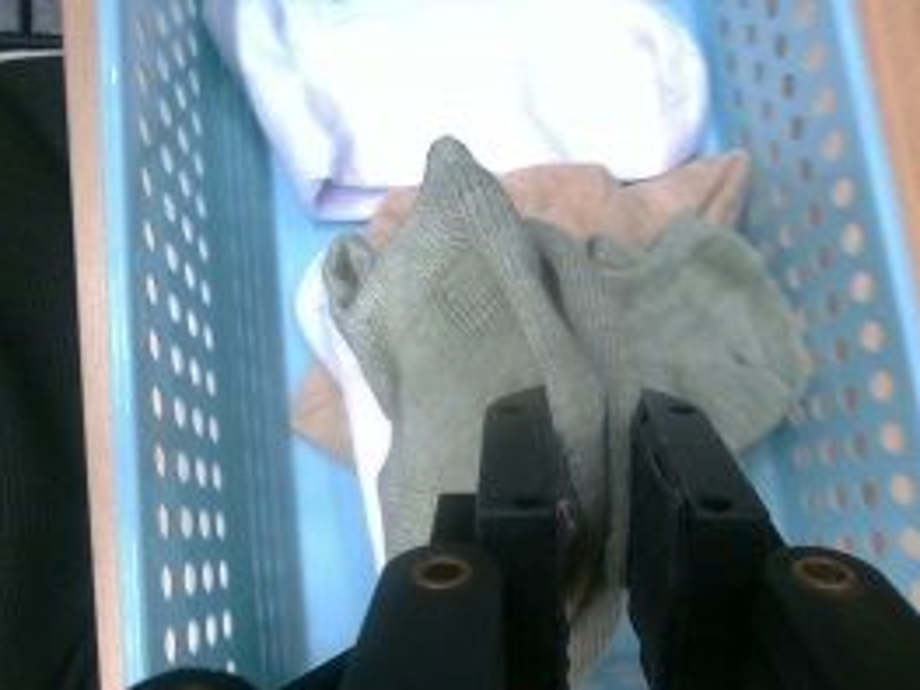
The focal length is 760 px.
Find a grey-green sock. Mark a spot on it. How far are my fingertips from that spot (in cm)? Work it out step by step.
Where the fingertips would meet: at (572, 478), depth ≈ 11.2 cm
Grey-green sock: at (697, 295), depth ≈ 25.0 cm
Forward = object depth - fingertip depth = 25.0 - 11.2 = 13.8 cm
Right of the fingertips ≈ 5.2 cm
Down from the fingertips ≈ -5.0 cm
Total distance = √(forward² + right² + down²) = √(13.8² + 5.2² + (-5.0)²) = 15.6 cm
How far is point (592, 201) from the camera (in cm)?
26.6
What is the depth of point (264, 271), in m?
0.269
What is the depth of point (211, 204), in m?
0.259
